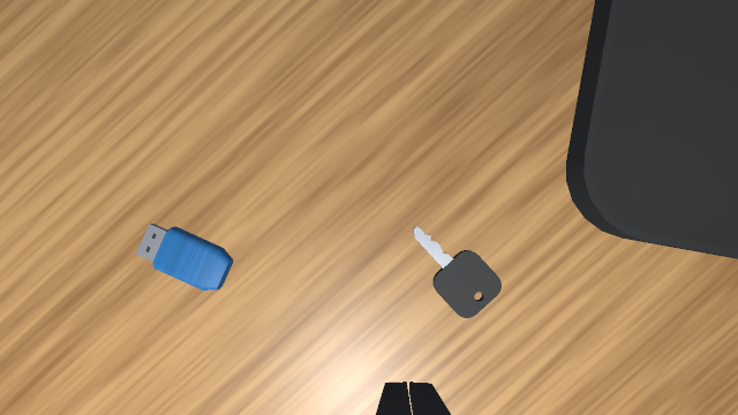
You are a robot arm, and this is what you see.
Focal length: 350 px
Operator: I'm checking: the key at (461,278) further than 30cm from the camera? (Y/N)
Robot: N.
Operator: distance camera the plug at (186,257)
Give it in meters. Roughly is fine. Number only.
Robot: 0.15
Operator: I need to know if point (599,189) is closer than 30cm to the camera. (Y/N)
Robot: Y.
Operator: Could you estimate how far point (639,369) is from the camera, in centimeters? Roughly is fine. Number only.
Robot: 15
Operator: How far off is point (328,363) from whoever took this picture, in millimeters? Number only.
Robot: 152
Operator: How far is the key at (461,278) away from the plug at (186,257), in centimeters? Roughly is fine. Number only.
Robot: 12
